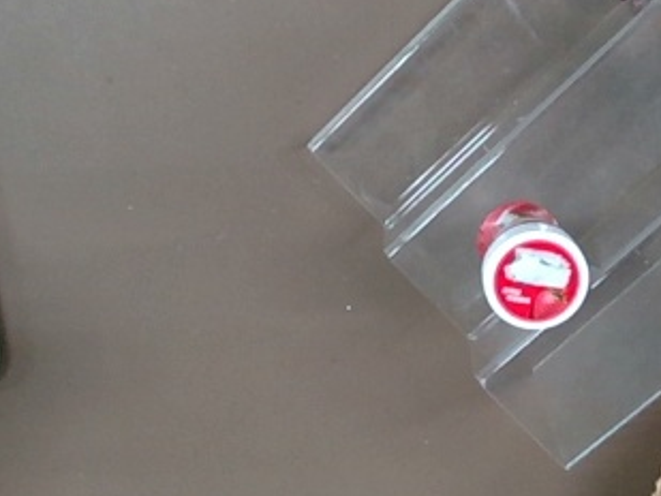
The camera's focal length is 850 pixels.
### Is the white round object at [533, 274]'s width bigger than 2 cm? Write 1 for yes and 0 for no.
1

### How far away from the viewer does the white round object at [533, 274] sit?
38.7 cm.

